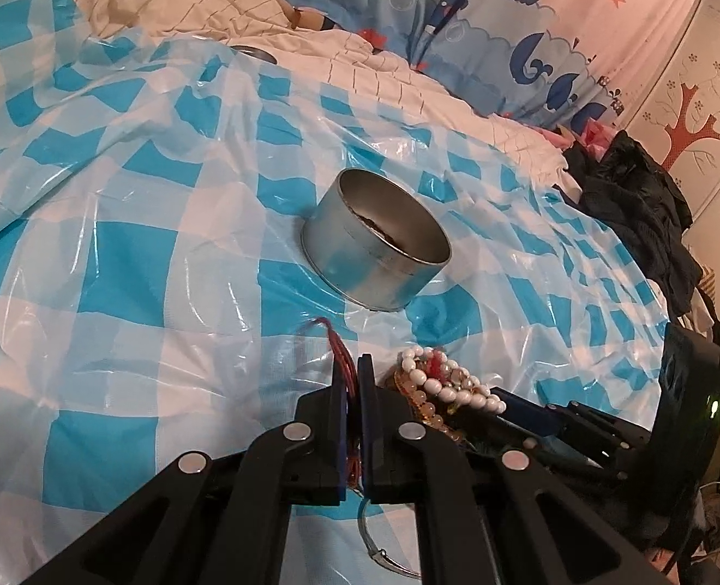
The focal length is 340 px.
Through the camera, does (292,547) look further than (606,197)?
No

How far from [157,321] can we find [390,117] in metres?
0.54

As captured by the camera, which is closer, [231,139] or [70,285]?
[70,285]

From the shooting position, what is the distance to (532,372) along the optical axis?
0.25 m

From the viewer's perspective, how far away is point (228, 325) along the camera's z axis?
169mm

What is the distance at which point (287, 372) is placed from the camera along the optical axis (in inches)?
6.76

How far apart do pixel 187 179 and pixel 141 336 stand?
12.0 centimetres

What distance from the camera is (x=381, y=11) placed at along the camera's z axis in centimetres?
71.9

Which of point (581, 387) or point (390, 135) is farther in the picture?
point (390, 135)

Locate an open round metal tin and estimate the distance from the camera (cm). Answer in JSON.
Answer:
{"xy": [375, 246], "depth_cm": 19.3}

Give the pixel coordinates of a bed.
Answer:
(387, 72)

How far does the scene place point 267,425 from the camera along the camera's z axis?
0.494ft

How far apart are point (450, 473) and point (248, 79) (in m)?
0.40

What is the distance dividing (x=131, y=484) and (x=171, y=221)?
14.0cm

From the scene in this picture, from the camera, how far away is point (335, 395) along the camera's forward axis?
9.6 centimetres

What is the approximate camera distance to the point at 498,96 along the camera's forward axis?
2.911ft

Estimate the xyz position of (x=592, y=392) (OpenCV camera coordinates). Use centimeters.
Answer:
(23.9, 10.4, 27.5)

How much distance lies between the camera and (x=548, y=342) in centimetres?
25.8

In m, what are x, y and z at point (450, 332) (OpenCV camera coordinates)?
(0.065, 0.029, 0.232)

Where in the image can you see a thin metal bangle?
(380, 554)

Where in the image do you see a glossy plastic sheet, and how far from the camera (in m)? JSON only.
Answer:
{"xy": [91, 208], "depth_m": 0.144}
